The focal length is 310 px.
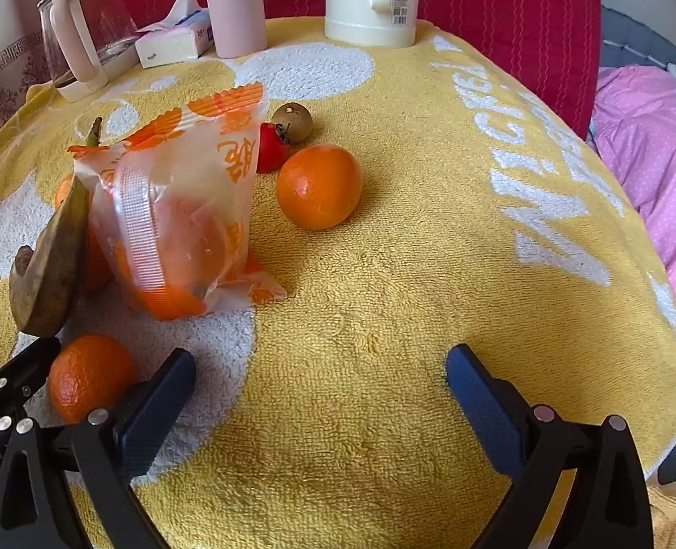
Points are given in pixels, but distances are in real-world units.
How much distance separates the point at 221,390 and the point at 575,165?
0.284 meters

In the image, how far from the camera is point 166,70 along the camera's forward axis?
264 mm

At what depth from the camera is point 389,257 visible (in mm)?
135

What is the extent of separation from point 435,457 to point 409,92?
0.254m

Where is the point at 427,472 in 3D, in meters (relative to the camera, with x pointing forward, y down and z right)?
(0.089, 0.070, 0.032)

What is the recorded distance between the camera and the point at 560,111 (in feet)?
2.266

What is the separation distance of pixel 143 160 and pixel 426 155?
15.7cm

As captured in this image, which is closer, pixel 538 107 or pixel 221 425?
pixel 221 425

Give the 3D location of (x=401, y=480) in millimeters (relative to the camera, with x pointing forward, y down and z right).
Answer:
(87, 71, 23)

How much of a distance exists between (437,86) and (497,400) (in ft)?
0.877

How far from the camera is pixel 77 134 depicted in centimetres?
19.7

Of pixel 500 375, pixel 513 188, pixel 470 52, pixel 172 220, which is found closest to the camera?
pixel 172 220

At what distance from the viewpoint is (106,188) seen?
0.255ft

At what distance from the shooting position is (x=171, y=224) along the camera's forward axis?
0.281 ft

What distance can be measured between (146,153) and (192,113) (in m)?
0.021

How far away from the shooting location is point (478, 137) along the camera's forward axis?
0.629 ft

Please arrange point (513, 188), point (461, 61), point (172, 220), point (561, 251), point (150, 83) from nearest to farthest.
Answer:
point (172, 220)
point (561, 251)
point (513, 188)
point (150, 83)
point (461, 61)

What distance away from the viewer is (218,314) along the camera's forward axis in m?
0.119

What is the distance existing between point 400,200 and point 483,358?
0.088 m

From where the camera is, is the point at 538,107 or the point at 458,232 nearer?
the point at 458,232

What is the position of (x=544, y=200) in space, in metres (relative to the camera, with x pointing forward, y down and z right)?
(0.160, -0.045, 0.132)

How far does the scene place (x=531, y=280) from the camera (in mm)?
129
